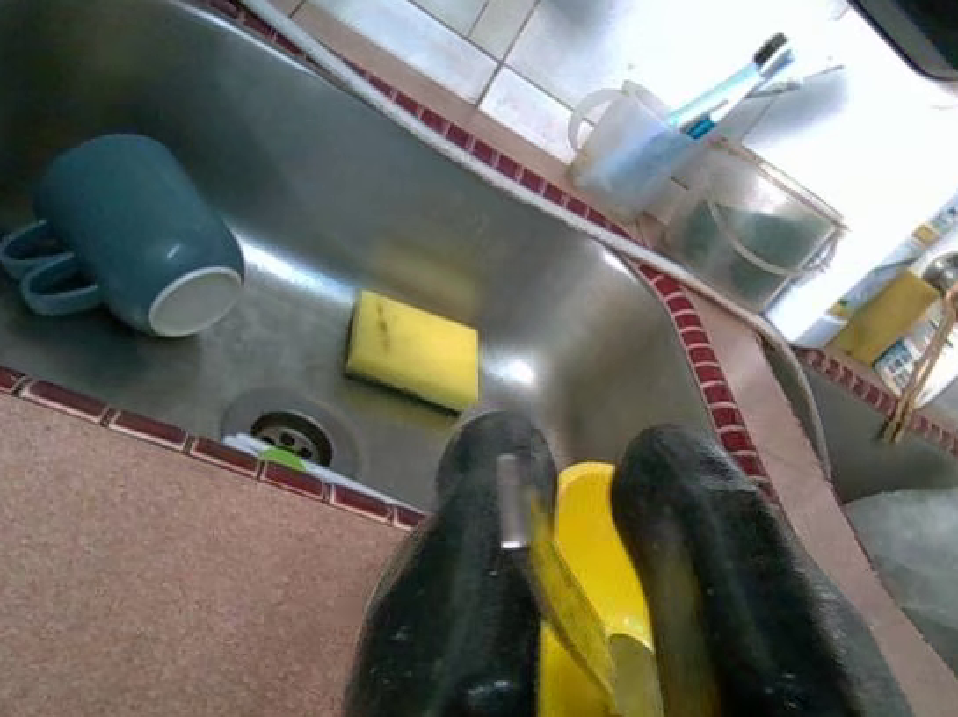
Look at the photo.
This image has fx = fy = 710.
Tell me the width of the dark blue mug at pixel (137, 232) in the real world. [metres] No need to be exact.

0.11 m

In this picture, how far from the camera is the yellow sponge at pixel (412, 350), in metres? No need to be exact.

0.51 m

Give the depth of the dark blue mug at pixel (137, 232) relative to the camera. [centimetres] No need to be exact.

38 cm

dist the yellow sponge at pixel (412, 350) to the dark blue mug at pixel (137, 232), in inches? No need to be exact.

7 in

